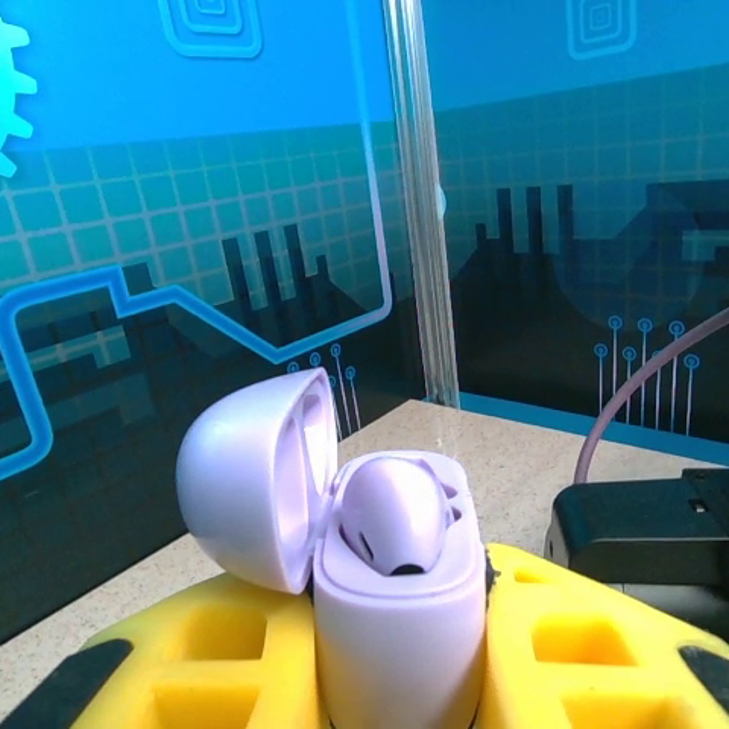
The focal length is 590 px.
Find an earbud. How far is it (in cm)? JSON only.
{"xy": [397, 515], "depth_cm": 6.5}
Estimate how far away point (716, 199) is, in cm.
61.9
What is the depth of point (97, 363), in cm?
55.3
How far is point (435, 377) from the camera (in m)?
0.930
